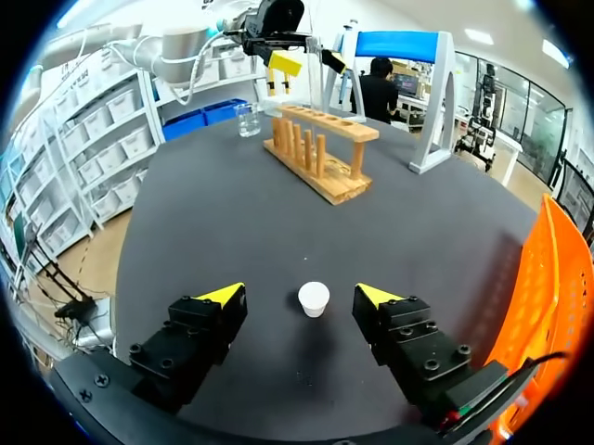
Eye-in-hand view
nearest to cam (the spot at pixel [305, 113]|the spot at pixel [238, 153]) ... The spot at pixel [305, 113]
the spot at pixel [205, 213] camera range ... 25 centimeters
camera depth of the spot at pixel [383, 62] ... 113 centimeters
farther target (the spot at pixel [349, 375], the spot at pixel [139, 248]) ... The spot at pixel [139, 248]
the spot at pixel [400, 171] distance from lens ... 29 centimeters
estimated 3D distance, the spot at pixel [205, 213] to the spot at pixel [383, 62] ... 174 centimeters
